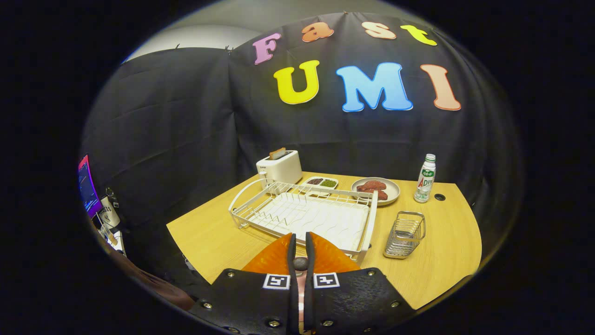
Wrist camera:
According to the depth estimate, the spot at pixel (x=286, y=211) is 51.5 cm from the camera.
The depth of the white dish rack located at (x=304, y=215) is 48.3 cm.
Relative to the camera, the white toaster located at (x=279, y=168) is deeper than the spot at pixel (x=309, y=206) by 9.0 cm.
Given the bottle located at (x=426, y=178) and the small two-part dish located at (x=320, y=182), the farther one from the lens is the small two-part dish.
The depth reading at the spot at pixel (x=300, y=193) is 63.9 cm.
